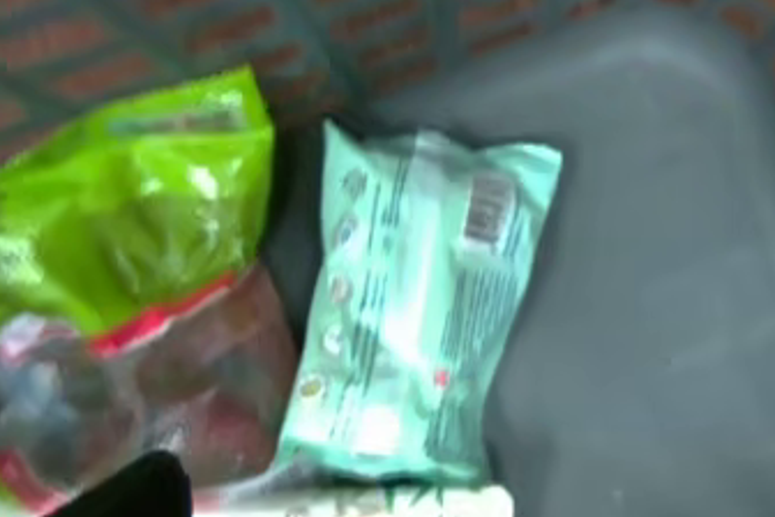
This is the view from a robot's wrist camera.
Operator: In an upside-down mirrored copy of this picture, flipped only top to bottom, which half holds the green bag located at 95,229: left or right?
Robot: left
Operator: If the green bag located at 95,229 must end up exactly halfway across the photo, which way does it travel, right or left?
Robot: right
